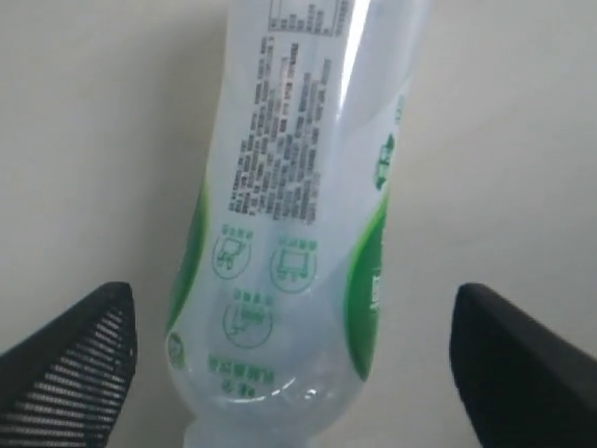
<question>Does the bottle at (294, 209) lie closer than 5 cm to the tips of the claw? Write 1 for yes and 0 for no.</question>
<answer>1</answer>
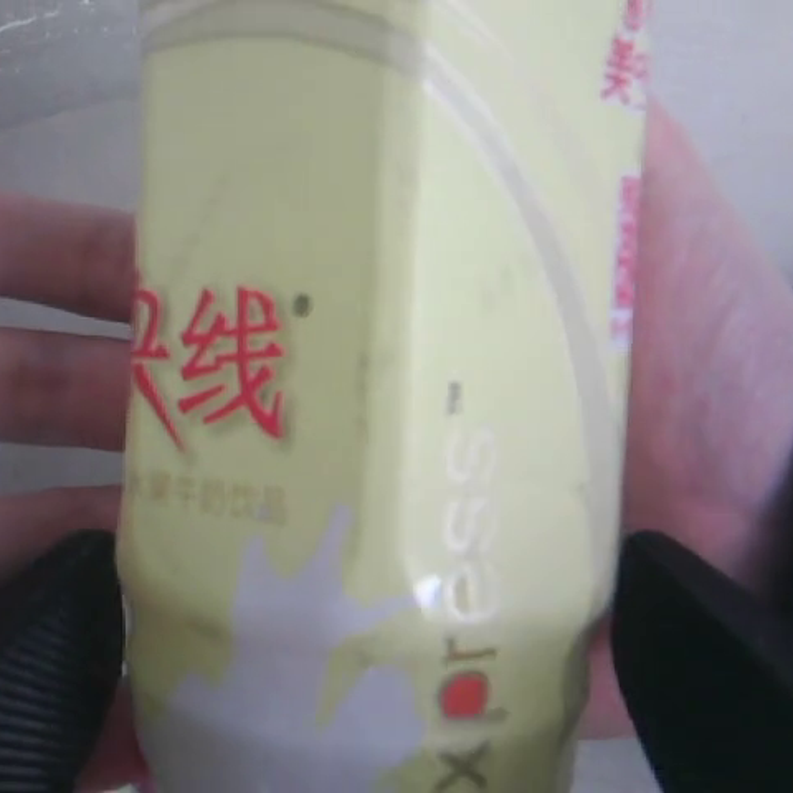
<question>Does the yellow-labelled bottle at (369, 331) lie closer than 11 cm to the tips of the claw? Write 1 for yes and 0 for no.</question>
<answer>1</answer>
